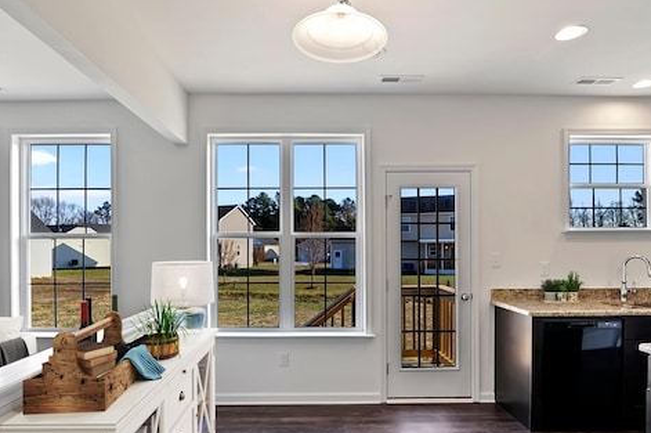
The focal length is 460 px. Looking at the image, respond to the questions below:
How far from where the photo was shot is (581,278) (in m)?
4.11

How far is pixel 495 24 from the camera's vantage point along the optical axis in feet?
9.30

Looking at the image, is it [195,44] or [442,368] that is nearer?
[195,44]

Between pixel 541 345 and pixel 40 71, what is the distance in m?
4.14

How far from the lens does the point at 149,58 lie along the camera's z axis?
3.01 metres

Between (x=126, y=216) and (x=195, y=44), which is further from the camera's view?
(x=126, y=216)

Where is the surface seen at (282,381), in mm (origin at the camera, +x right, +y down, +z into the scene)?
(-369, 1414, 3890)

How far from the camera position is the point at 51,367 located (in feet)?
4.95

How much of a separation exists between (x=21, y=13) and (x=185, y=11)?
105 centimetres

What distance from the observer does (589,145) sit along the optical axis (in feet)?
14.2

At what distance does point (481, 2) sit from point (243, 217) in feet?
8.06

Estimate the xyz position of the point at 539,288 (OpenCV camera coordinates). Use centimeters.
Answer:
(185, 63, 406)

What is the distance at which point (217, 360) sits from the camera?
388 cm

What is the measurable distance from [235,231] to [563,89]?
3013 mm

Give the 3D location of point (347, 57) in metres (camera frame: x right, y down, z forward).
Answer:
(0.09, -0.63, 1.91)

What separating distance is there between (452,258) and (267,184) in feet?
5.70

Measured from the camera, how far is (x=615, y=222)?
4.27m

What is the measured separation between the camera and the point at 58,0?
1.88m

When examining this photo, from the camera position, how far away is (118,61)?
247cm

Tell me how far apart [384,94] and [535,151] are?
140cm
